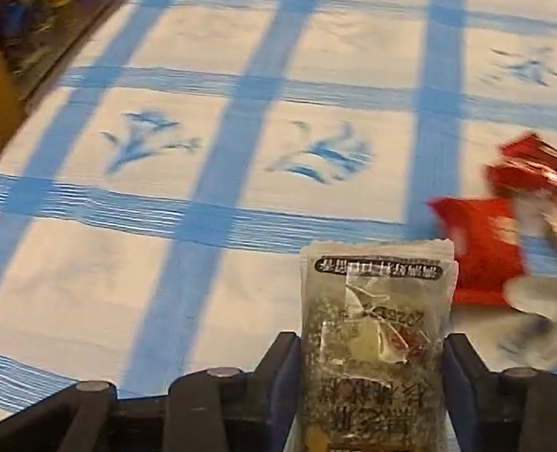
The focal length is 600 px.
The surface at <235, 382> further away than the surface at <191, 254>? Answer: No.
How far is the surface at <478, 272> from where the picture was taken, in centimeters? Answer: Looks like 26.1 cm.
How far away from the viewer does the surface at <281, 46> sit, in centimeters? Answer: Its depth is about 41.8 cm.
Can you tell how much farther the camera is from the surface at <95, 175> than from the surface at <278, 278>, in centimeters? Answer: 5.8 cm more distance.
